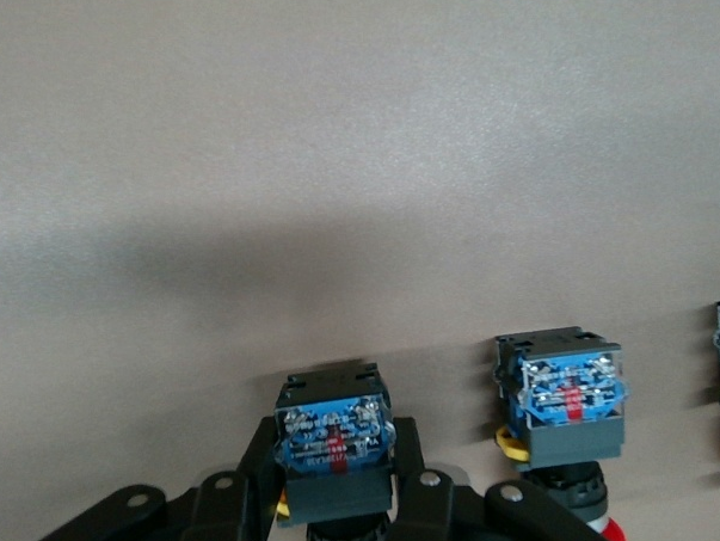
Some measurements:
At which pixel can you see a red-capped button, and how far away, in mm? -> (x=565, y=397), 148 mm
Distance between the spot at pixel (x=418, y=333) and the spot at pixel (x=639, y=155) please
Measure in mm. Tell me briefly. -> Between the spot at pixel (x=418, y=333) and the spot at pixel (x=639, y=155), the distance is 104 mm.
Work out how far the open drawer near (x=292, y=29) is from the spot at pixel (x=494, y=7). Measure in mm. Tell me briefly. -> I don't see the open drawer anywhere in the frame.
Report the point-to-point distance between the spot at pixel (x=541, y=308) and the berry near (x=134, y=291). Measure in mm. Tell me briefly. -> I don't see a berry.
